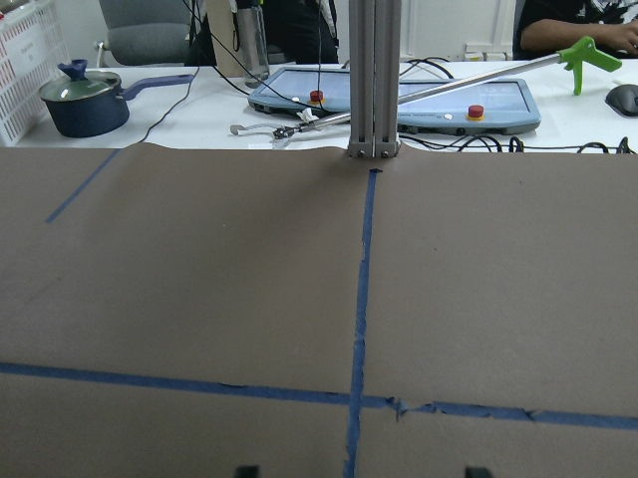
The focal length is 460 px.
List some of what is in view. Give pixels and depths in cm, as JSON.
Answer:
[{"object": "pot", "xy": [86, 100], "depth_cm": 95.8}, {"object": "metal post", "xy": [375, 80], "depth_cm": 57.4}]

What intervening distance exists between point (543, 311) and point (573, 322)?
0.025 metres

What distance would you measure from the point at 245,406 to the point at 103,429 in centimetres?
10.9

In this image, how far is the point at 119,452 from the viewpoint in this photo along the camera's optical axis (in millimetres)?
337

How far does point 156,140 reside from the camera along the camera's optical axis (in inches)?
38.45

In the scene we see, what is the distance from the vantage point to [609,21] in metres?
1.351

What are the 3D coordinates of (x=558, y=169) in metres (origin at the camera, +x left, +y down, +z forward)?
(-0.311, -0.088, 0.601)

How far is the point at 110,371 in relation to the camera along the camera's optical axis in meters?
0.394

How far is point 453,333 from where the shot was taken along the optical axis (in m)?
0.405

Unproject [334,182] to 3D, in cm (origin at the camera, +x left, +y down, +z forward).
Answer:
(-1.9, -7.2, 60.7)

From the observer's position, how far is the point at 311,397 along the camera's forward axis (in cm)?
36.3

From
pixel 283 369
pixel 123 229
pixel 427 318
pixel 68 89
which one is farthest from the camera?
pixel 68 89

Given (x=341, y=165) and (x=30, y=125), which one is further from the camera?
(x=30, y=125)

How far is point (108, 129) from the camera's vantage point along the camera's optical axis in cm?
101.6

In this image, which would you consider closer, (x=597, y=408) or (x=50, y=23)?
(x=597, y=408)

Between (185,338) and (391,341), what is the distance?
0.185 m

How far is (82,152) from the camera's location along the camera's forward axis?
71.9 centimetres

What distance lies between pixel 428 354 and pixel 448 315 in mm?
49
